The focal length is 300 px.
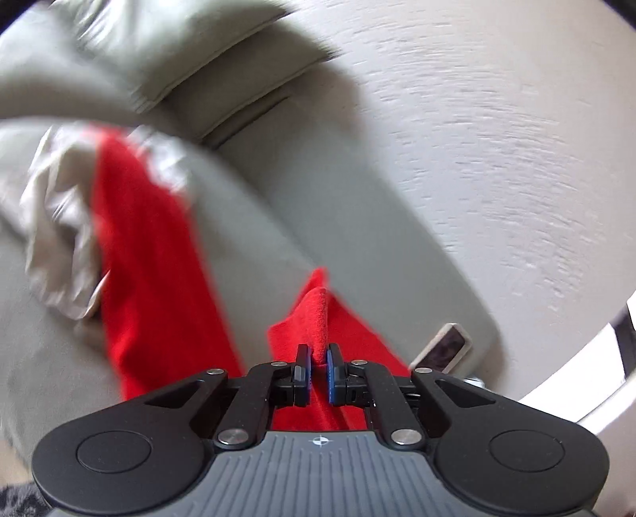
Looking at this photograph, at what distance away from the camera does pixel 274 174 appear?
0.665 meters

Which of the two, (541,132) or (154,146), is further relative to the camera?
(541,132)

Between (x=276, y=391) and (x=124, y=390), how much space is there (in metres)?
0.106

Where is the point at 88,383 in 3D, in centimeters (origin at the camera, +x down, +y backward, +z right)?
(6.2, -12.7, -14.0)

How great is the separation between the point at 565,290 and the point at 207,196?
980 mm

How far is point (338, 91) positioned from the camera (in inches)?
28.44

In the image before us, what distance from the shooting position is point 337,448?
0.057 meters

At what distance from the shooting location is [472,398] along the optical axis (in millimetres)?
76

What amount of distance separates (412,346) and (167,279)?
0.589 metres

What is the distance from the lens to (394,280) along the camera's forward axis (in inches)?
26.19

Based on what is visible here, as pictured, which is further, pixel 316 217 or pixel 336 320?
pixel 316 217

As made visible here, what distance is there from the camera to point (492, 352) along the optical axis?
789mm

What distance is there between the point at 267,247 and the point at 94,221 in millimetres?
349

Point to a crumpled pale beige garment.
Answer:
[55,238]

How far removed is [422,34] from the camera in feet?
1.996

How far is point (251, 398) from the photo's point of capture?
77mm

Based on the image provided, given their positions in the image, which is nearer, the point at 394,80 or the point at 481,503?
the point at 481,503

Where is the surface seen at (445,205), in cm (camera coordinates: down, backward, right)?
(-19.9, -73.3, 33.2)

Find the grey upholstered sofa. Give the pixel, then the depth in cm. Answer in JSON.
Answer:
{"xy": [258, 222], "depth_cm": 53.9}
